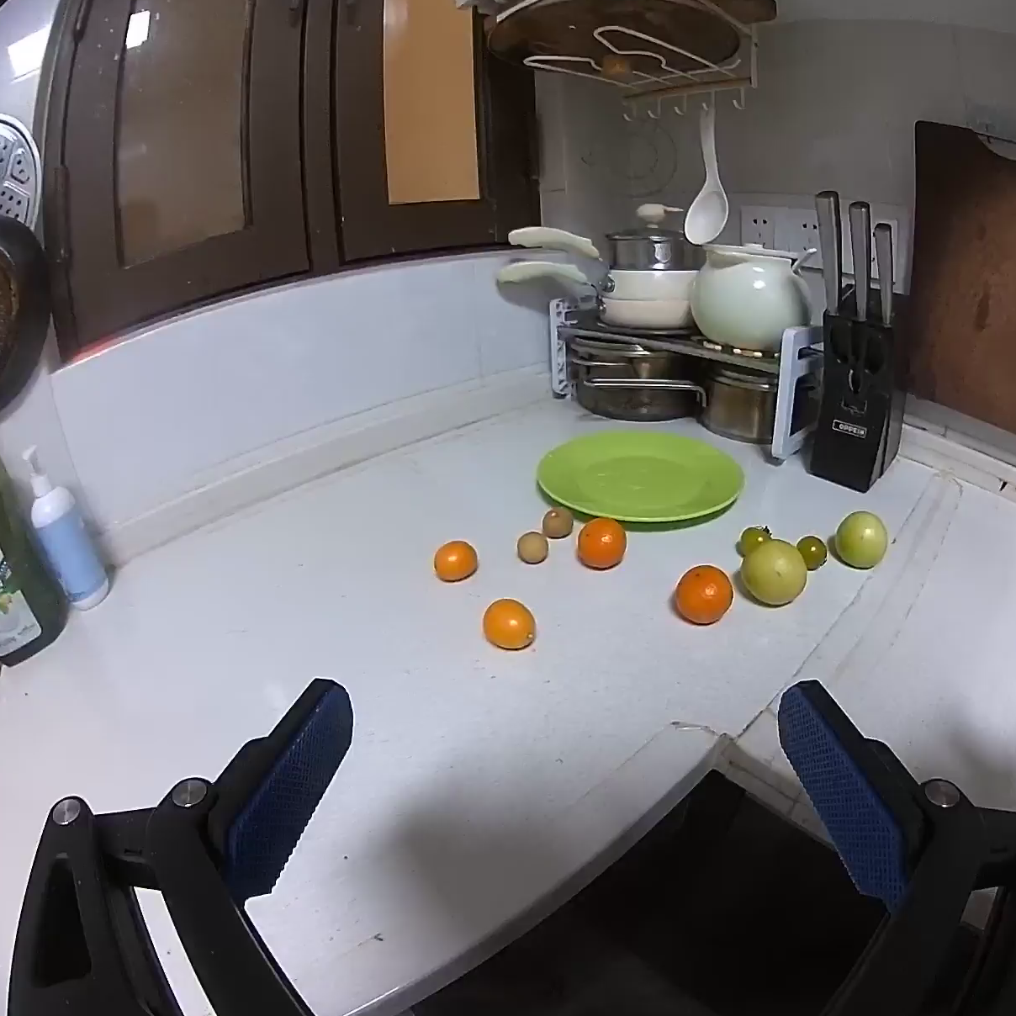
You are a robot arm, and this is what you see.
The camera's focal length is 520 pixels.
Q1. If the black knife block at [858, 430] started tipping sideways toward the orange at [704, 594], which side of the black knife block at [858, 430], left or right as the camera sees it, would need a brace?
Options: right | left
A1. left

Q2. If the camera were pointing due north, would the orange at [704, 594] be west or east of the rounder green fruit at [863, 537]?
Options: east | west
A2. west

